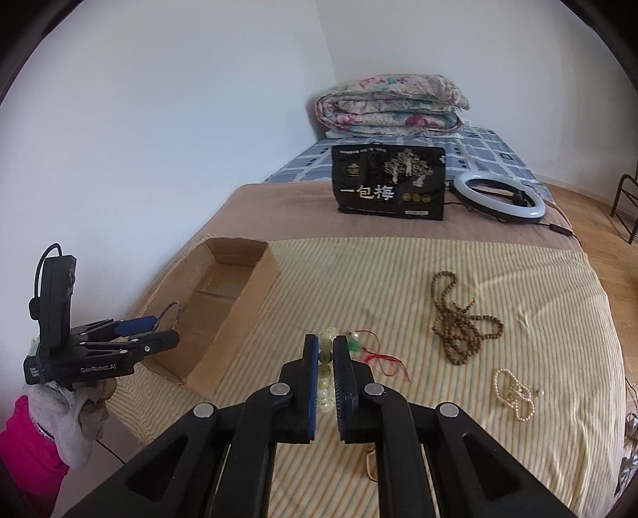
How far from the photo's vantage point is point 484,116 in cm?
103.9

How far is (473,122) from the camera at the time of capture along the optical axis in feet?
3.65

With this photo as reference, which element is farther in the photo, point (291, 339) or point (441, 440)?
point (291, 339)

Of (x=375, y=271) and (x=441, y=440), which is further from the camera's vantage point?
(x=375, y=271)

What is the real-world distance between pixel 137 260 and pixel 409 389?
617 millimetres

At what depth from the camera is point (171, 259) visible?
57.3 cm

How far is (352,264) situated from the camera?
40.4cm

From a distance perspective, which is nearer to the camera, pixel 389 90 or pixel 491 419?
pixel 491 419

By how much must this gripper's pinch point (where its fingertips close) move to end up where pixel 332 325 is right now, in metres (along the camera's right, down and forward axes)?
(0.015, 0.029, 0.198)

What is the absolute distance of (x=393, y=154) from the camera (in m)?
0.42

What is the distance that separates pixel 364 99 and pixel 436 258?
3.231ft

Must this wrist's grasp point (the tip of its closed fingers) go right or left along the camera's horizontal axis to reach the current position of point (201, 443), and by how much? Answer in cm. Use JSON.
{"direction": "left", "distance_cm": 3.1}

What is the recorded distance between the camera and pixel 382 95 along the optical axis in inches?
34.39

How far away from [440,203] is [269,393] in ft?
1.54

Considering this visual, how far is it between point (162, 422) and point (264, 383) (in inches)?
6.96

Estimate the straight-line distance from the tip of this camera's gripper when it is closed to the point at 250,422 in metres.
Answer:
0.08

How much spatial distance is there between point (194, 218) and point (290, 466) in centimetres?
65.0

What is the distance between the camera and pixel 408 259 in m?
0.39

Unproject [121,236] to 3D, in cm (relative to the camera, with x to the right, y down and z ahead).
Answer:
(-46.2, -9.5, 42.5)

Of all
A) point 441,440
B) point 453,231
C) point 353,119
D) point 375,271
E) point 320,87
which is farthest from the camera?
point 320,87

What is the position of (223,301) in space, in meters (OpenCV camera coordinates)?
(-0.167, 0.042, 0.398)

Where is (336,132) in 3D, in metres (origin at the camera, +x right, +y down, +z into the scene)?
(0.081, -0.741, 1.103)

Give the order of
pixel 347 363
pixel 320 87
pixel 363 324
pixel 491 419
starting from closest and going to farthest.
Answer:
1. pixel 347 363
2. pixel 491 419
3. pixel 363 324
4. pixel 320 87

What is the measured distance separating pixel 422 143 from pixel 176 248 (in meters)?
1.01

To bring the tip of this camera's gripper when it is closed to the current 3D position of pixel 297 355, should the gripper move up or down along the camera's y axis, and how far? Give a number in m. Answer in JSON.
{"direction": "down", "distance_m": 0.065}

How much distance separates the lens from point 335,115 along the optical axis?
3.356ft

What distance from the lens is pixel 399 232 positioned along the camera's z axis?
1.461ft
